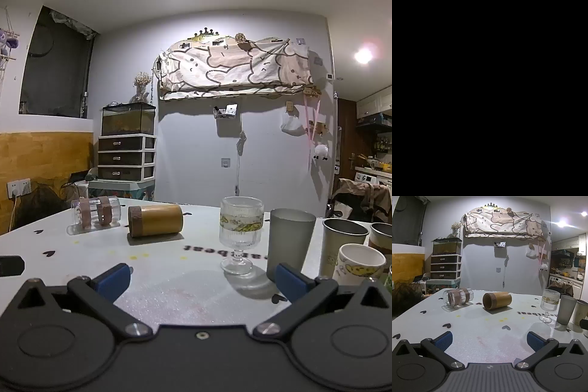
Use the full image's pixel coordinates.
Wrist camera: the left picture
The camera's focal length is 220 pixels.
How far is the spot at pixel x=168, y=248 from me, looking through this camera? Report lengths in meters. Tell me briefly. Looks like 0.458m.
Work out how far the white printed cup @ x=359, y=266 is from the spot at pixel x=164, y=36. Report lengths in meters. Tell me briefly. Roughly 1.689m.
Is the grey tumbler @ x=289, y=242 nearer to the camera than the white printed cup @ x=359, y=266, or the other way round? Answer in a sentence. The white printed cup is closer to the camera.
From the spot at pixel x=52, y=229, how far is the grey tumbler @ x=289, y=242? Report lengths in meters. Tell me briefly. Around 0.577m.
